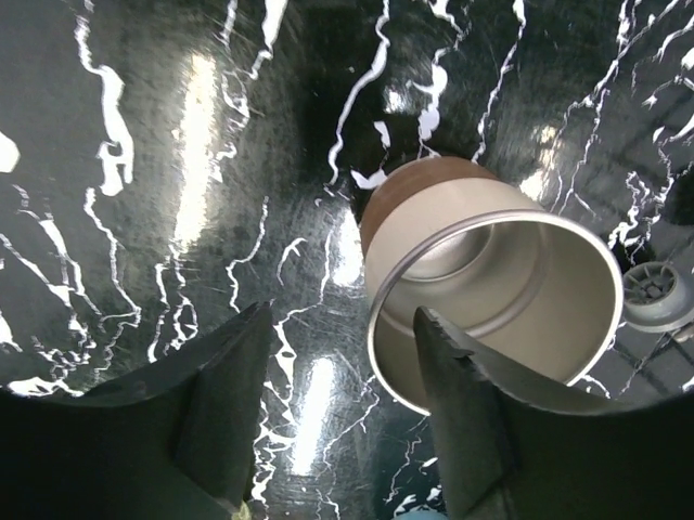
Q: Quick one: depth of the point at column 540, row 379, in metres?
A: The depth is 0.085m.
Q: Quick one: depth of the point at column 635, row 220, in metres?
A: The depth is 0.205m.
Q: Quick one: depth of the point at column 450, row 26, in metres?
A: The depth is 0.160m.
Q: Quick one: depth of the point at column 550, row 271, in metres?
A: The depth is 0.153m.
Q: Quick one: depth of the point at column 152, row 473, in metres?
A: The depth is 0.063m.
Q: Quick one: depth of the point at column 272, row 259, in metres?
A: The depth is 0.203m.
